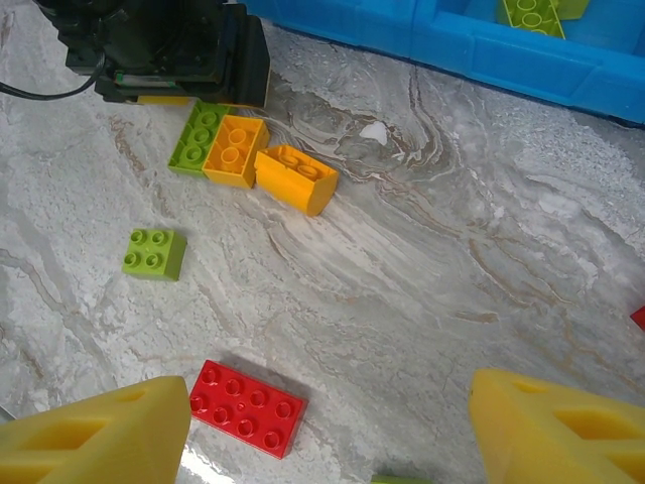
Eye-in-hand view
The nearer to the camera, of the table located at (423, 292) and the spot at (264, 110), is the table located at (423, 292).
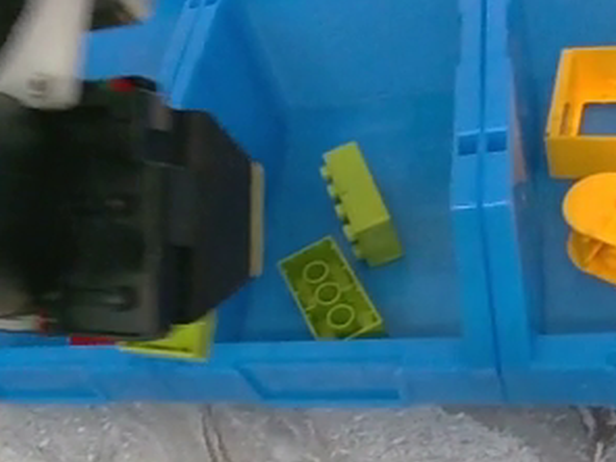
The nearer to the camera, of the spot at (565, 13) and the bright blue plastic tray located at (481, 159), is the bright blue plastic tray located at (481, 159).
